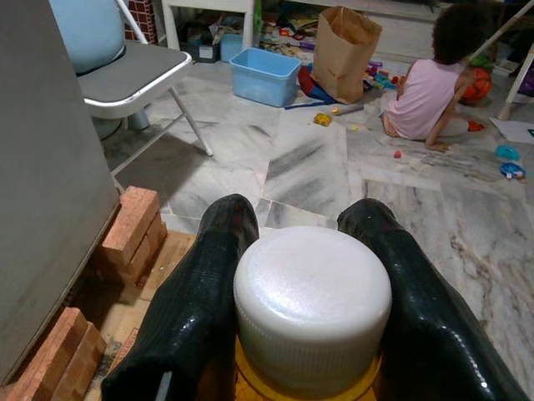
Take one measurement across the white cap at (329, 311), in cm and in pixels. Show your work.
Physical span ≈ 2.7 cm
Endpoints: (236, 311), (390, 311)
Span in pixels = 390 - 236 = 154 px
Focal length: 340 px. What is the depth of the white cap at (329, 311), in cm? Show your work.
Depth = focal length * physical span / span in pixels = 340 * 2.7 / 154 = 6.0 cm
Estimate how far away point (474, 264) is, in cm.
107.2
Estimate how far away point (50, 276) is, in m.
0.63
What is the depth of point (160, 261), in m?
0.98
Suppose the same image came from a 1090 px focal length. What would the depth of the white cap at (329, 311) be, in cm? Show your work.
Depth = focal length * physical span / span in pixels = 1090 * 2.7 / 154 = 19.1 cm
